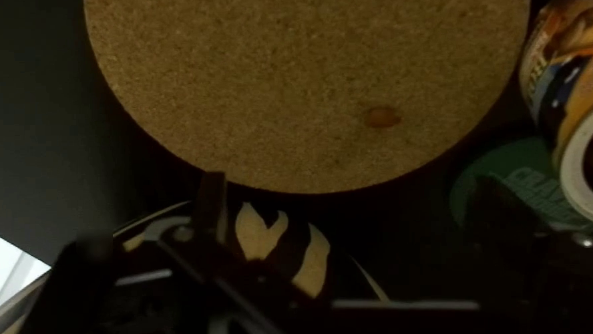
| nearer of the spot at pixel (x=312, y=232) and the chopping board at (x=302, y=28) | chopping board at (x=302, y=28) |
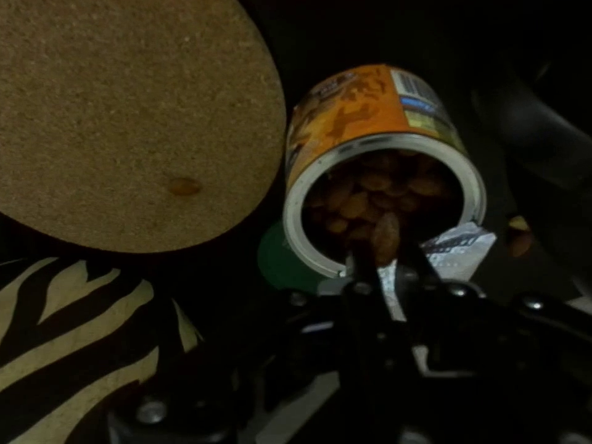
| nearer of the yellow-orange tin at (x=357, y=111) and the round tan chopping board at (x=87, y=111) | yellow-orange tin |
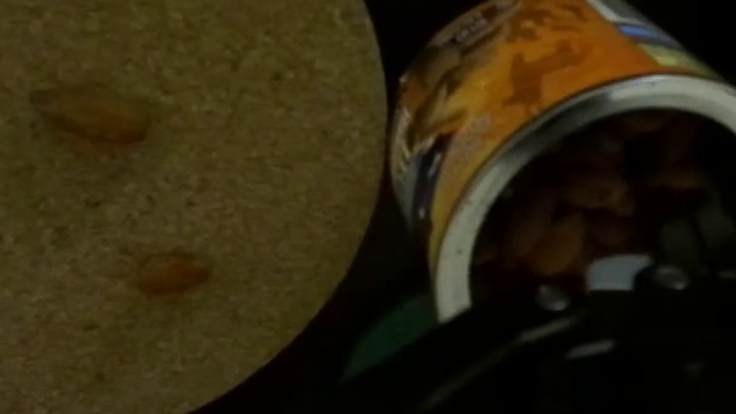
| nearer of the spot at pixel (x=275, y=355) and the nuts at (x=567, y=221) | nuts at (x=567, y=221) |
